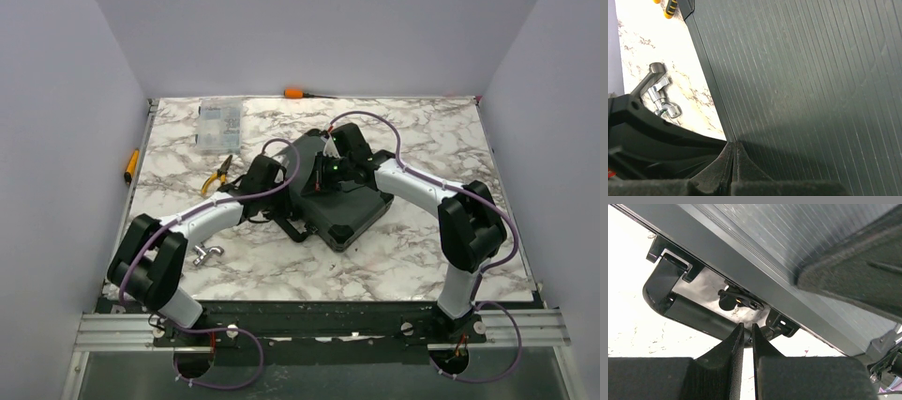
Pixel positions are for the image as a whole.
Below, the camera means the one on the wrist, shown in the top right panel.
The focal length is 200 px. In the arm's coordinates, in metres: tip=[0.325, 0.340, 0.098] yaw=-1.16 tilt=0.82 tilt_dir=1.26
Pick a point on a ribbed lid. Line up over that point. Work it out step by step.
Ribbed lid: at (807, 74)
Going straight down, the gripper lands at: (746, 141)
Gap right in the image ~ 0.044 m
Gap up in the image ~ 0.055 m
Image right, in the arm's axes = (cos(yaw), sin(yaw)) = (cos(-1.16), sin(-1.16)) = (0.399, -0.917)
Image up, in the arm's axes = (-sin(yaw), cos(yaw)) = (0.917, 0.399)
Move = gap right * image right + gap up * image up = 0.044 * (0.399, -0.917) + 0.055 * (0.917, 0.399) = (0.068, -0.018) m
New position = tip + move = (0.325, 0.340) + (0.068, -0.018) = (0.393, 0.322) m
Length of the move = sqrt(0.068**2 + (-0.018)**2) = 0.070 m
Already lined up (within 0.02 m)? 0.070 >= 0.02, so no
